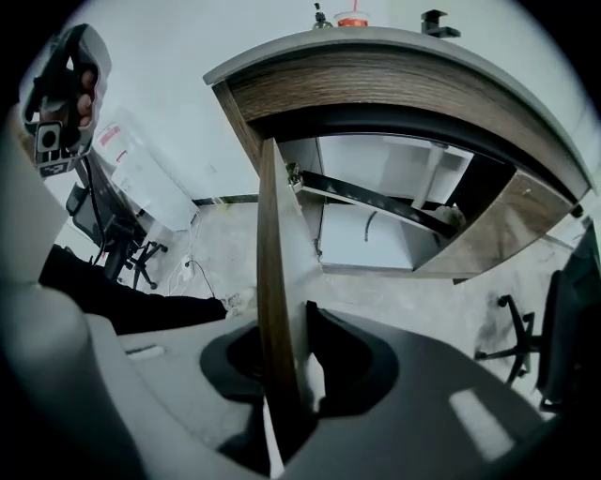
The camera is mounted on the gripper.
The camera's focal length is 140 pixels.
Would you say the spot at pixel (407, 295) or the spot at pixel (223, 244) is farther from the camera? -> The spot at pixel (223, 244)
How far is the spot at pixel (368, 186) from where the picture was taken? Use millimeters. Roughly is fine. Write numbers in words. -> Seven hundred thirty-four millimetres
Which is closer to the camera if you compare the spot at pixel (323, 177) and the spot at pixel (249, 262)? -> The spot at pixel (323, 177)
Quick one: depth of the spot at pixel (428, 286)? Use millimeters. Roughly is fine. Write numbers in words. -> Five hundred fifty-six millimetres
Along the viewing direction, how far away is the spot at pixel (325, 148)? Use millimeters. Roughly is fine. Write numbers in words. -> Six hundred six millimetres
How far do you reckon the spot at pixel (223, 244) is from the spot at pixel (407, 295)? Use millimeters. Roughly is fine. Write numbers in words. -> One thousand one hundred sixty-one millimetres
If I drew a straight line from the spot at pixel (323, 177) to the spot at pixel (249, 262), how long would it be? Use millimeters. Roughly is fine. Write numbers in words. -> Six hundred ninety-five millimetres
